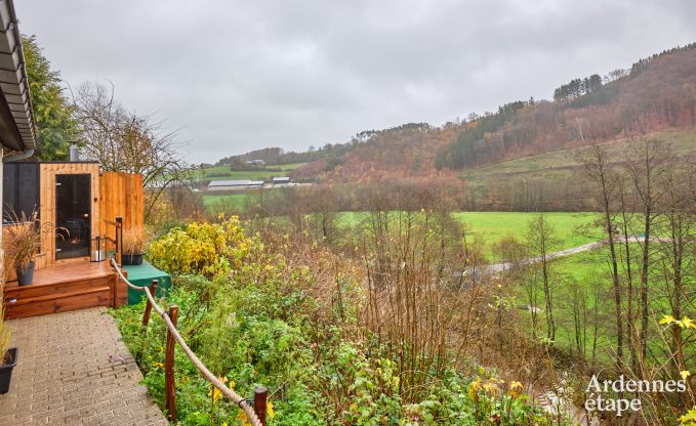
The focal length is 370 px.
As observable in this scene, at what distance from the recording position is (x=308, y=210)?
24297mm

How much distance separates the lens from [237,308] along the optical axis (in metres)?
5.00

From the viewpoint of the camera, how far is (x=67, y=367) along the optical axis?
165 inches

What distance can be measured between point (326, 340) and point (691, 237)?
13.1m

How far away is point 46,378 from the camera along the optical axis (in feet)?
13.0

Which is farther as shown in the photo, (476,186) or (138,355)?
(476,186)

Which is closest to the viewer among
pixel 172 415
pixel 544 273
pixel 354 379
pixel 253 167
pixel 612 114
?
pixel 172 415

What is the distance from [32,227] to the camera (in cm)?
640

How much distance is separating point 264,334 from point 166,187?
40.3 feet

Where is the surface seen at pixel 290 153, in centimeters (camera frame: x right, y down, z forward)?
(-644, -673, 4116)

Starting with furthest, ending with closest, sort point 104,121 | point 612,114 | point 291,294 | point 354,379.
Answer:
point 612,114
point 104,121
point 291,294
point 354,379

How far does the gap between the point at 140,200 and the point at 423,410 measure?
356 inches

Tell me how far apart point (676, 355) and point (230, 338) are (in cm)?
388

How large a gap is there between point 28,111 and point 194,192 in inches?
629

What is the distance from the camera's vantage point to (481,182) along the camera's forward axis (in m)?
33.5

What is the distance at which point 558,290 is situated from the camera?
18.2 meters

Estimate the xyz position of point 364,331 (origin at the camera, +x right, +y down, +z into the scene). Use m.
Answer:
(0.21, 1.50, 4.64)

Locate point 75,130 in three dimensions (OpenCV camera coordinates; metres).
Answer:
(-11.88, -3.59, 15.98)

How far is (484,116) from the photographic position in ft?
144

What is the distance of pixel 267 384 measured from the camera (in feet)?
13.3

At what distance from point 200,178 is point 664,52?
37472 millimetres

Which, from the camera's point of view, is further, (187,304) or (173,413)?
(187,304)

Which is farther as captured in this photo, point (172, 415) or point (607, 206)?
point (607, 206)
